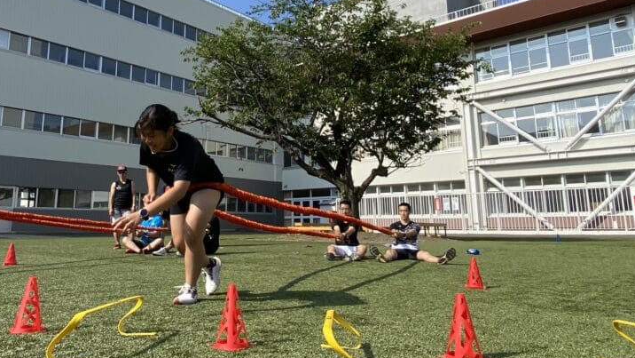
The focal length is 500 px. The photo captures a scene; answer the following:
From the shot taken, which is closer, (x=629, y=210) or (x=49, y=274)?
(x=49, y=274)

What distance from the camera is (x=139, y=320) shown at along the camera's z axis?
341 cm

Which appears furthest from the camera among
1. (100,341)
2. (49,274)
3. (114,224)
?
(49,274)

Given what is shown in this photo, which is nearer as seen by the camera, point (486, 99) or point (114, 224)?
point (114, 224)

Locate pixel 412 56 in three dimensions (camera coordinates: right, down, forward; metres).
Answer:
(2.72, -3.62, 14.66)

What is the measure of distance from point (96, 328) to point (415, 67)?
13.2m

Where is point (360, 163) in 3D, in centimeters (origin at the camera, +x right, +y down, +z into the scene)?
(228, -97, 2856)

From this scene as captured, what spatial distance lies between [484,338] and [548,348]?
0.37 metres

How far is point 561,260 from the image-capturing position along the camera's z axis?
28.6 ft

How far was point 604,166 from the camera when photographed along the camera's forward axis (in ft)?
71.5

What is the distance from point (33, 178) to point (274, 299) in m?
19.7

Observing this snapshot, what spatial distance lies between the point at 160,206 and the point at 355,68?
1207 centimetres

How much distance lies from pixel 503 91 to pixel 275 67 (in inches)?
538

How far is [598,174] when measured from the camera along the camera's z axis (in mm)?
22047

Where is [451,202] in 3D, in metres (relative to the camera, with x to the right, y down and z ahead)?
(5.99, 0.92, 23.74)

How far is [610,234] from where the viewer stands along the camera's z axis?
64.6 ft

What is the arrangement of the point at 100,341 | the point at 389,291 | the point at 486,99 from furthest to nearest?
1. the point at 486,99
2. the point at 389,291
3. the point at 100,341

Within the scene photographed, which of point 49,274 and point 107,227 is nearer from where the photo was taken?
point 107,227

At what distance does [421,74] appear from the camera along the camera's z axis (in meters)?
14.7

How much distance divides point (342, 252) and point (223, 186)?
4.65 m

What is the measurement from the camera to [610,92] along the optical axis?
21996 mm

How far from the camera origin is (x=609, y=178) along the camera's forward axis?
21.7 meters

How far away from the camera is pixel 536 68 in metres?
24.0
